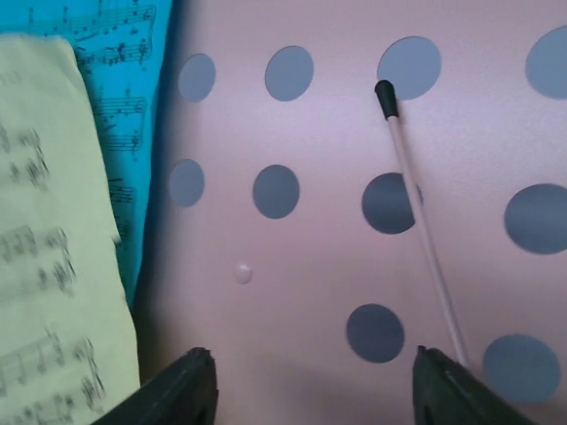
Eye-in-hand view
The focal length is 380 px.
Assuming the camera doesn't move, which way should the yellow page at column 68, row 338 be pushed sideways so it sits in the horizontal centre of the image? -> right
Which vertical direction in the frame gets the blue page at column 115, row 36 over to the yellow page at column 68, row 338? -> down
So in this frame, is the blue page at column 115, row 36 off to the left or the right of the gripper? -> left
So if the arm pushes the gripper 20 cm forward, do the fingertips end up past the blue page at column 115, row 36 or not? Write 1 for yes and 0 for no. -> 1
